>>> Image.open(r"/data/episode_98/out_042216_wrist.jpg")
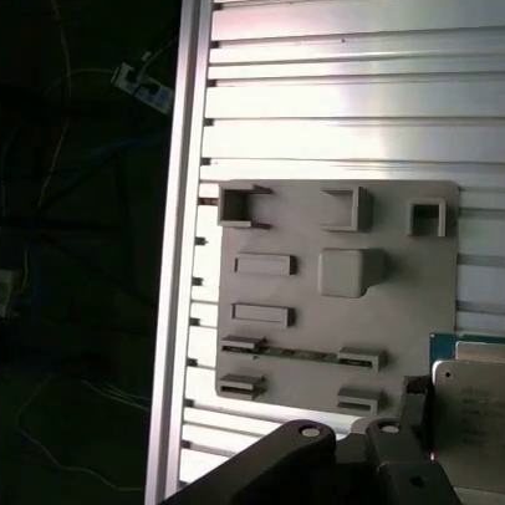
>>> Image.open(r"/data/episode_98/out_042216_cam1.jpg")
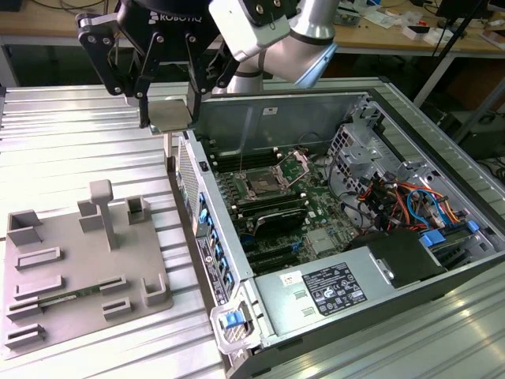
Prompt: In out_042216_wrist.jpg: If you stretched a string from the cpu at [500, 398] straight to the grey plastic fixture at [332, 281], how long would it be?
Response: 14.8 cm.

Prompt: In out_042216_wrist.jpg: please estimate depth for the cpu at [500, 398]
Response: 15.4 cm.

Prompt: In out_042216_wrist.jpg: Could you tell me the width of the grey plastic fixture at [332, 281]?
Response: 20.6 cm.

